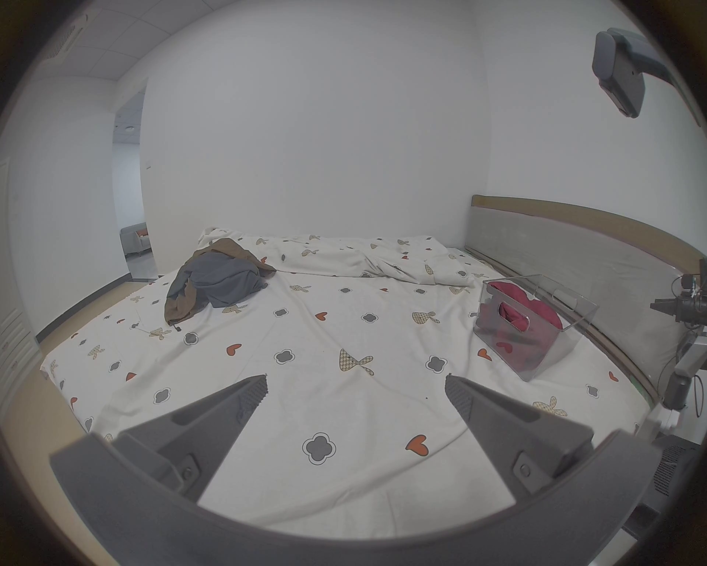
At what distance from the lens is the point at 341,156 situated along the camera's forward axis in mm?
1099

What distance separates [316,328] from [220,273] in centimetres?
40.4

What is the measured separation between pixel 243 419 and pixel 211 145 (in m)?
1.774

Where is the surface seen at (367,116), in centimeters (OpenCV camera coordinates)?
(9.1, -107.9, 98.3)

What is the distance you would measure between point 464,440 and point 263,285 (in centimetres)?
77.9

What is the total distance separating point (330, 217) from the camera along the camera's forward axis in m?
1.261

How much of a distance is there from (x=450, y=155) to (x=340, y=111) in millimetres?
791

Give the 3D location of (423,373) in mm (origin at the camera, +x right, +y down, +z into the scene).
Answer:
(143, 179, 356)

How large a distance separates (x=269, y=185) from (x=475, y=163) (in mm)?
1473

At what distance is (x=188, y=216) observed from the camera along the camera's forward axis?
4.040ft

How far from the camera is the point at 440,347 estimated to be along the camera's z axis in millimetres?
422

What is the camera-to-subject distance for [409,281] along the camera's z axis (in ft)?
2.505

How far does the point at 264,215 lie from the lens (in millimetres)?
1252

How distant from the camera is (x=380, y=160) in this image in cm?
110.7

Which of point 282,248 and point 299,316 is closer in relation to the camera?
point 299,316

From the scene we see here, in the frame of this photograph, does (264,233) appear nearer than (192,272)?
No

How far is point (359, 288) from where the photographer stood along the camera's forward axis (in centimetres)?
71.9

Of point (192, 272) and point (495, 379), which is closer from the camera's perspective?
point (495, 379)

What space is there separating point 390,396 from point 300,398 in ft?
0.525

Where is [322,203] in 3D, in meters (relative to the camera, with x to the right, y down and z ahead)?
(-0.209, -0.552, 1.222)

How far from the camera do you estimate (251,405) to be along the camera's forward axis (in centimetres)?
7.7

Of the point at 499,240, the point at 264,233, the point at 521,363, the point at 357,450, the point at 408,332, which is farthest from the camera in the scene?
the point at 264,233

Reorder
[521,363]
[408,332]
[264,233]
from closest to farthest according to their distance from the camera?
[521,363]
[408,332]
[264,233]
